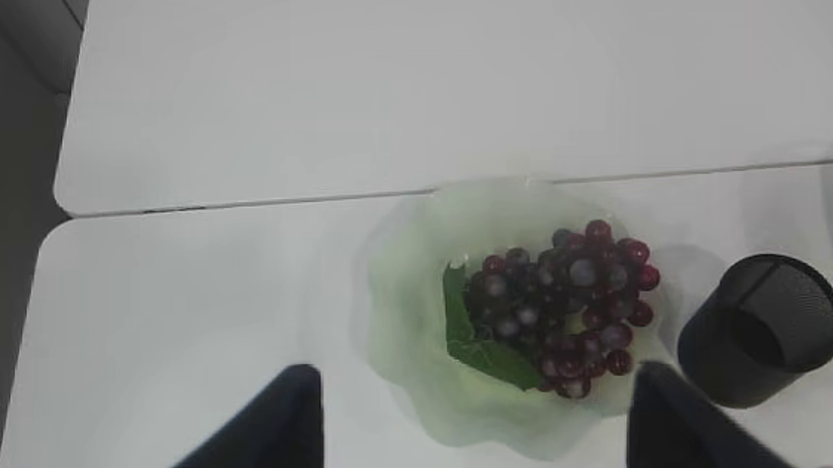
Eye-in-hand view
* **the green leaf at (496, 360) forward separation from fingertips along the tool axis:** 35.6 cm
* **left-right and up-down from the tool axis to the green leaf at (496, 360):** Right 1.9 cm; down 21.2 cm
